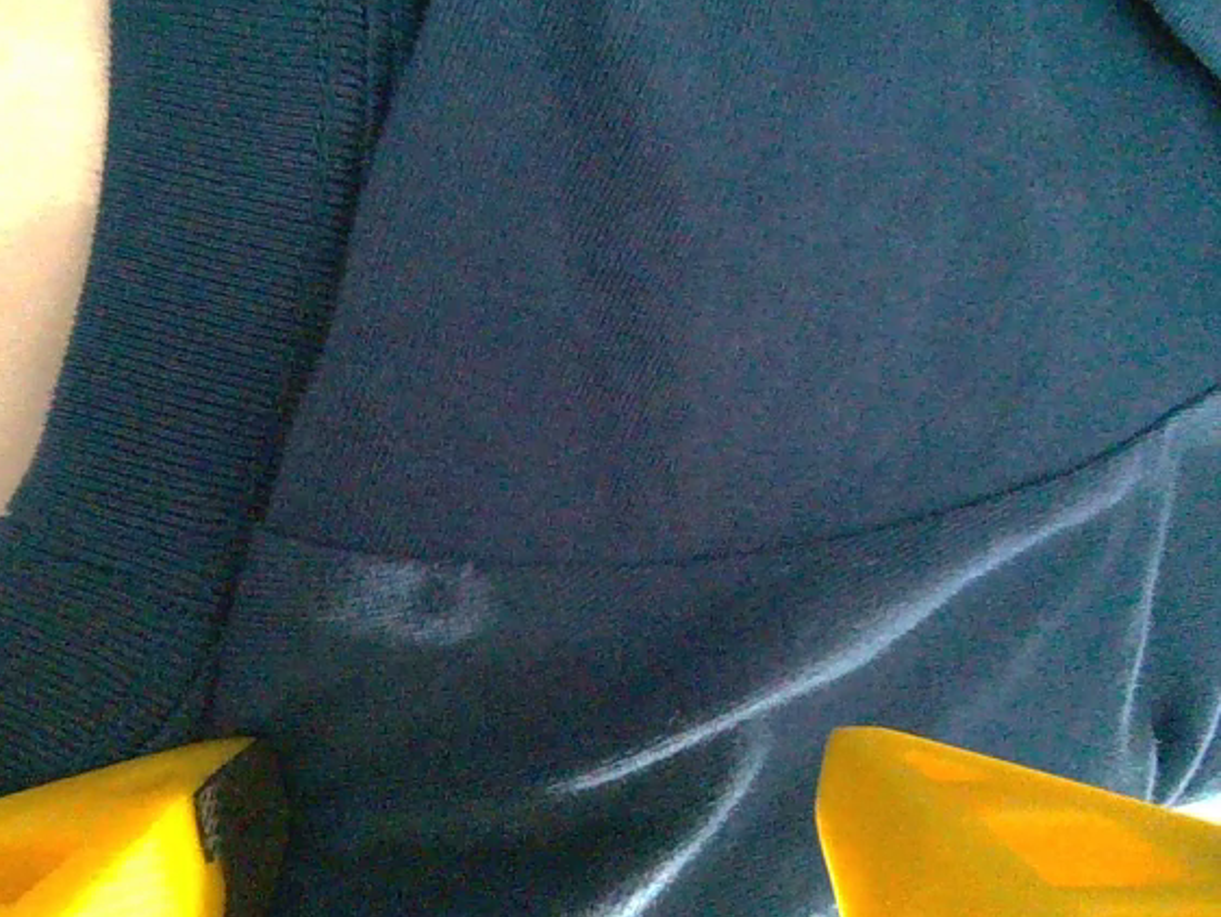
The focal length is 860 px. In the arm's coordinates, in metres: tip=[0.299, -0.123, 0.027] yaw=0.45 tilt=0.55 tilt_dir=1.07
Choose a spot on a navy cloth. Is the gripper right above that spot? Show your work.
Navy cloth: at (639, 363)
Where the gripper would land: (527, 759)
Error right in the picture ~ 0.015 m
Error up in the picture ~ 0.044 m
Picture right, in the arm's axes = (cos(yaw), sin(yaw)) = (cos(0.45), sin(0.45)) = (0.900, 0.435)
Picture up, in the arm's axes = (-sin(yaw), cos(yaw)) = (-0.435, 0.900)
Move = error right * picture right + error up * picture up = 0.015 * (0.900, 0.435) + 0.044 * (-0.435, 0.900) = (-0.006, 0.046) m
New position = tip + move = (0.299, -0.123) + (-0.006, 0.046) = (0.293, -0.077) m
Length of the move = sqrt((-0.006)**2 + 0.046**2) = 0.046 m
Lined up (within 0.02 m)? 0.046 >= 0.02, so no
